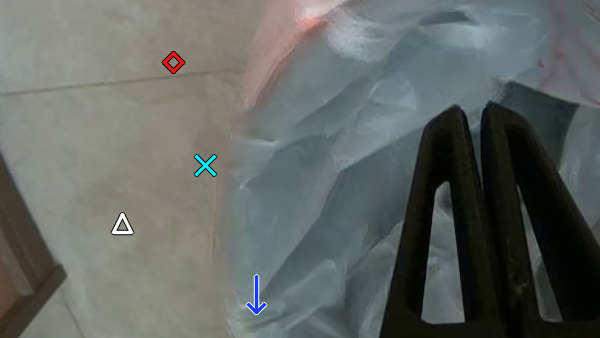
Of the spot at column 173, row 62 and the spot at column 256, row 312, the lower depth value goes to the spot at column 256, row 312.
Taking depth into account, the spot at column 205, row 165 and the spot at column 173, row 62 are 93 mm apart.
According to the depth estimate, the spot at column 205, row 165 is 573 mm from the camera.
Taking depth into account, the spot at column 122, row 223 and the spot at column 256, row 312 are 380 mm apart.
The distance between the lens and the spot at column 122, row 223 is 619 mm.
